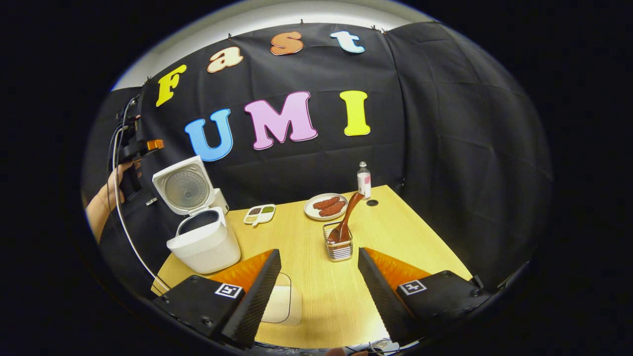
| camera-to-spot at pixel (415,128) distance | 31in. |
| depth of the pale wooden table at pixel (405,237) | 17in. |
